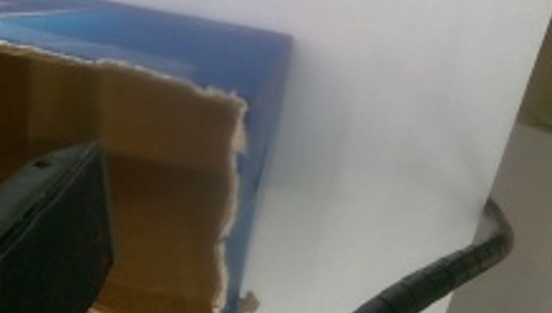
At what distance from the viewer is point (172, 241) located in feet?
0.873

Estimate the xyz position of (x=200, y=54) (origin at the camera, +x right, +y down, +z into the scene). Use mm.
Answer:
(-30, -40, 213)

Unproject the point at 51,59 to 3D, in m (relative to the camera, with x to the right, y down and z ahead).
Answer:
(-0.069, -0.030, 0.166)

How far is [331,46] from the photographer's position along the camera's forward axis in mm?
316

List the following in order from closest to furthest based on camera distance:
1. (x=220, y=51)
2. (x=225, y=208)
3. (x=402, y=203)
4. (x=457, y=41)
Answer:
(x=225, y=208) → (x=220, y=51) → (x=457, y=41) → (x=402, y=203)

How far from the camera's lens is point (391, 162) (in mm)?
335

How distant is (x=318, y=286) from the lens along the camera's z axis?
36.7 cm

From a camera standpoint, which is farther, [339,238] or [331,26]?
[339,238]

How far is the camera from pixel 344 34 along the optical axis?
31.3cm

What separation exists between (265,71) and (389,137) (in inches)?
5.48

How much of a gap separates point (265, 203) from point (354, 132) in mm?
72

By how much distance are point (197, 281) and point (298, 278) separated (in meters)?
0.142

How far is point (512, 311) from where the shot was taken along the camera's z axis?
1122 mm

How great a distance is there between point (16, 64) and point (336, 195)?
0.679 ft

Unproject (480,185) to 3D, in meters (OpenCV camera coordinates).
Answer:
(0.125, 0.018, 0.333)

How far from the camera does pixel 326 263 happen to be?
1.183 ft

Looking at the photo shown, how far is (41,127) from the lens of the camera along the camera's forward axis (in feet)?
1.127

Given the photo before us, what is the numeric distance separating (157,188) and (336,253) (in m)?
0.122

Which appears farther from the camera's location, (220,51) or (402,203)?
(402,203)

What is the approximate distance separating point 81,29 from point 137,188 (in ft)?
0.433

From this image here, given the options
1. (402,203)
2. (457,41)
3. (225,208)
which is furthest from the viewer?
(402,203)

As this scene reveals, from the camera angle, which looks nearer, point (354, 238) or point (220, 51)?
point (220, 51)

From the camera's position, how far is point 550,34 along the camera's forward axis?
1.400 feet
